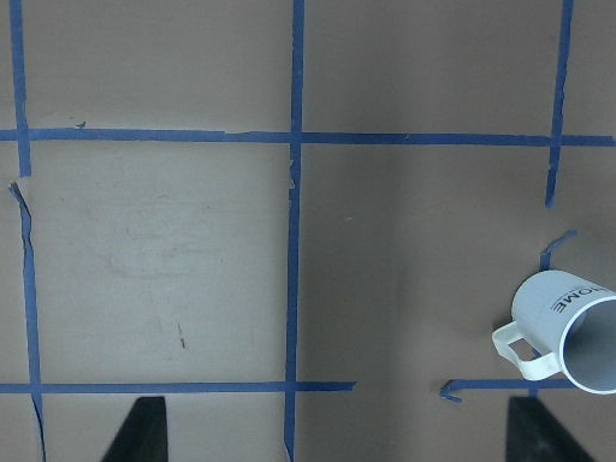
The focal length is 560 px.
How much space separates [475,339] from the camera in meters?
0.550

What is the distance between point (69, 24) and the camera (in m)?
0.463

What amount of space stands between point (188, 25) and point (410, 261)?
0.293 m

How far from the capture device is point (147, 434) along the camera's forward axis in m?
0.128

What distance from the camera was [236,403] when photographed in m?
0.542

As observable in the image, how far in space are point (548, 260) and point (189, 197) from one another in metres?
0.344

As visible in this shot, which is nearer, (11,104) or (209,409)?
(11,104)

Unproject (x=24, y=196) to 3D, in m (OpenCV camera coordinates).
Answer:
(-0.253, -0.031, 0.488)

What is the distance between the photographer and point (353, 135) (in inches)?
19.72

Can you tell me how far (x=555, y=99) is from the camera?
0.509m

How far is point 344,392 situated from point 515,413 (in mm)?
420

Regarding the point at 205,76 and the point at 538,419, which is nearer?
the point at 538,419

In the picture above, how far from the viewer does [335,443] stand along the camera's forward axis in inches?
21.99

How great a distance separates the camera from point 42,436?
53.4cm

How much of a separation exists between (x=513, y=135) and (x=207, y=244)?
29.8 cm

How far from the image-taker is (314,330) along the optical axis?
53.4cm

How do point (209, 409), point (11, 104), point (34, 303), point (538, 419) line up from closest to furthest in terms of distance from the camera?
point (538, 419) → point (11, 104) → point (34, 303) → point (209, 409)

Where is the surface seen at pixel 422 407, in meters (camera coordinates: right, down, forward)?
(0.113, 0.173, 0.559)

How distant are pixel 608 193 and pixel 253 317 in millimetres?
354

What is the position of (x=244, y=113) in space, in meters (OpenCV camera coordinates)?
(-0.056, -0.104, 0.489)

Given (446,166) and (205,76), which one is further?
(446,166)

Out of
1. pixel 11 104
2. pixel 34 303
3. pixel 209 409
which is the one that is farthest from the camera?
pixel 209 409

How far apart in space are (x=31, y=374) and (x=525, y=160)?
1.645 feet
